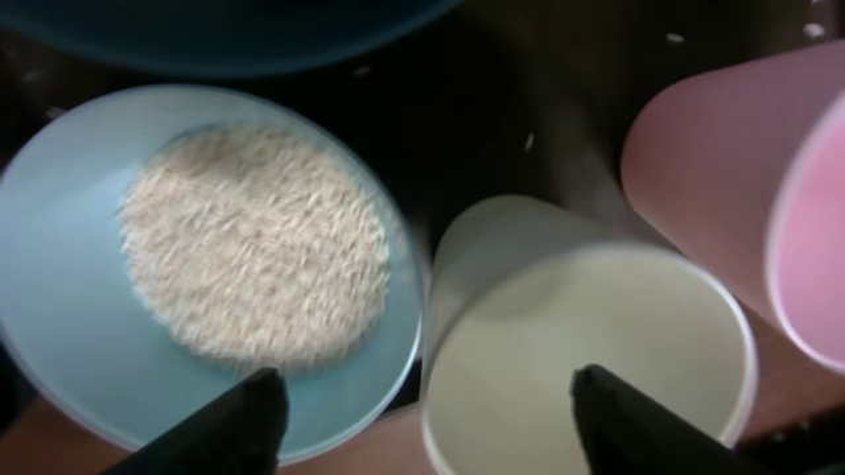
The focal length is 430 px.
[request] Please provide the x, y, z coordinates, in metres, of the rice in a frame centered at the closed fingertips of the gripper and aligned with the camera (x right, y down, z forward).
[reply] (-0.060, -0.031, 0.058)
